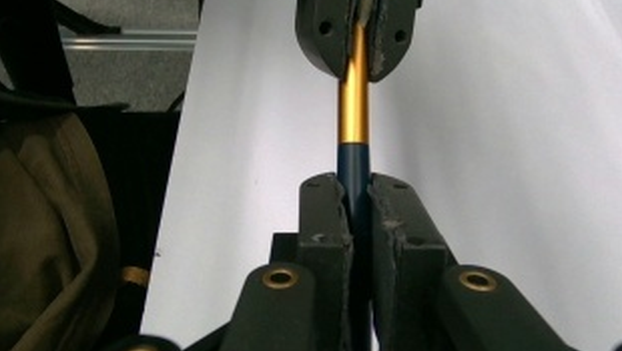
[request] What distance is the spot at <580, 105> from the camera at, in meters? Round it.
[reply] 0.25 m
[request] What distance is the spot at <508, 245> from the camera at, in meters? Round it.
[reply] 0.20 m
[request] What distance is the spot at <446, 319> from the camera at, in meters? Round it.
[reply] 0.07 m
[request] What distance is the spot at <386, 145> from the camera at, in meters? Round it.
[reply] 0.23 m
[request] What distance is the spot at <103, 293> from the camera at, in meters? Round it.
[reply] 0.27 m
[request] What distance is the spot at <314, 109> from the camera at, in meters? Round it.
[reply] 0.24 m
